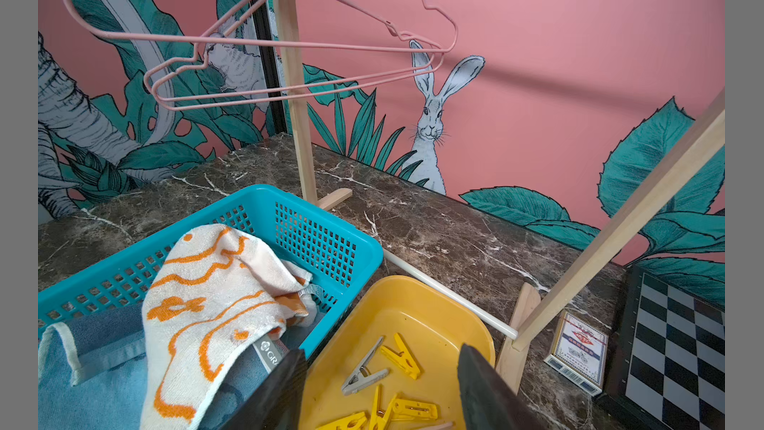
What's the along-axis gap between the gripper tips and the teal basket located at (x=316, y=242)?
10.4in ahead.
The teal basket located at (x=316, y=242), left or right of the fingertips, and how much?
For the teal basket located at (x=316, y=242): 4.0in left.
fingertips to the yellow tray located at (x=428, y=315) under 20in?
yes
